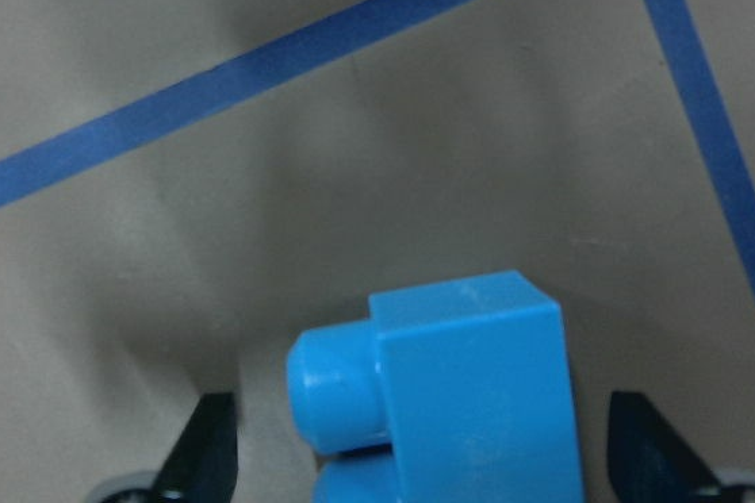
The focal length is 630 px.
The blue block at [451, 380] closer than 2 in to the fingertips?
yep
